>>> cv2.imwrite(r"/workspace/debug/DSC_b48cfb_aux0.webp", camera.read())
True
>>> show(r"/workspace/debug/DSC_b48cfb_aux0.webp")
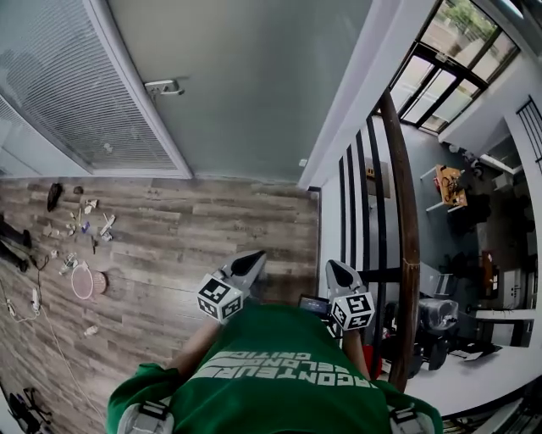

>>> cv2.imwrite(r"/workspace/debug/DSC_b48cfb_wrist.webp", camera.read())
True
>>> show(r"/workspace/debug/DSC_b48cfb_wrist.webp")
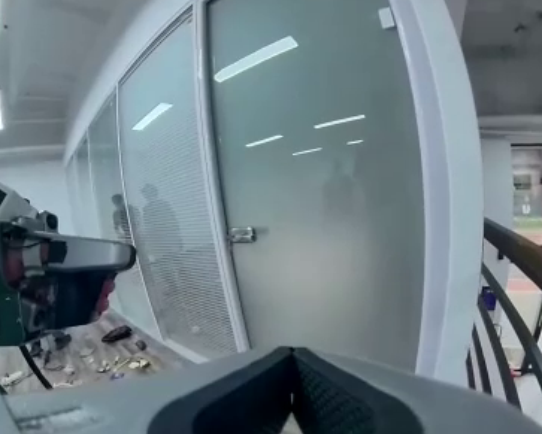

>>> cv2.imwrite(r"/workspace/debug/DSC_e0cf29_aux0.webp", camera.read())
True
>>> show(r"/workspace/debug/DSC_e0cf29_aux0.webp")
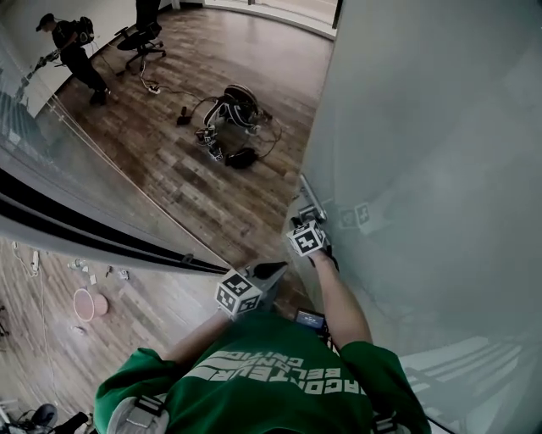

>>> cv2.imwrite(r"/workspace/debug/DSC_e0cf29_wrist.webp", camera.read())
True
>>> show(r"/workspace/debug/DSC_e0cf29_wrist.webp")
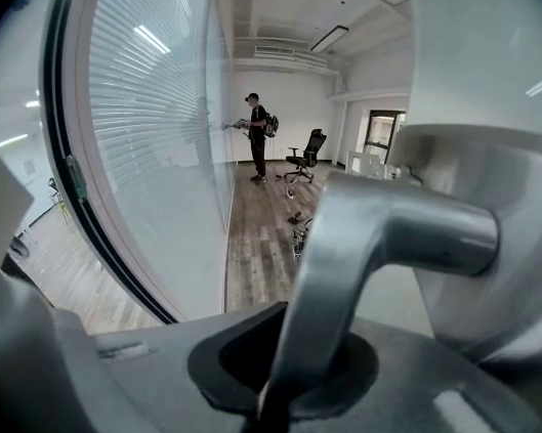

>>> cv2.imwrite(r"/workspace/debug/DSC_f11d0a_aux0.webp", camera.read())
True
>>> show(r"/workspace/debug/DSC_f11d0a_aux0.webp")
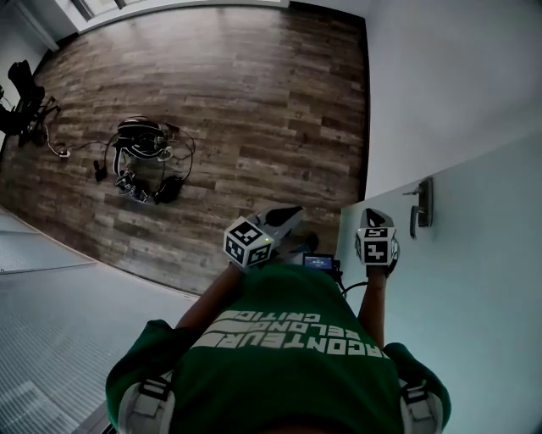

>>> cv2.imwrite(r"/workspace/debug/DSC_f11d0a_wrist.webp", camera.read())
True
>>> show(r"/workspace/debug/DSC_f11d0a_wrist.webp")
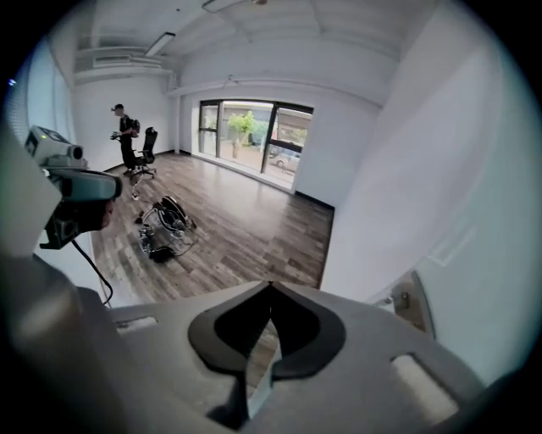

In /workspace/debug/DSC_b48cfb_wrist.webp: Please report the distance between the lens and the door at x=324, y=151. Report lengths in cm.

78.2 cm

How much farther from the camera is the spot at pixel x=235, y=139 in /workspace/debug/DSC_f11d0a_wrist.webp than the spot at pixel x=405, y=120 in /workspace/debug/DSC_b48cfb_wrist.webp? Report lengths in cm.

251.6 cm

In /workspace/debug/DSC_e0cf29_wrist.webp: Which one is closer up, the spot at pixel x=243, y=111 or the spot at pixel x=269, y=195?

The spot at pixel x=269, y=195

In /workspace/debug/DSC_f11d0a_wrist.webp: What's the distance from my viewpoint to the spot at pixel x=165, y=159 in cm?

306.5 cm

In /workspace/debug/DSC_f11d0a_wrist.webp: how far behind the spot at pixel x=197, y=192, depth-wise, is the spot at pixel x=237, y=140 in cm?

99.0 cm

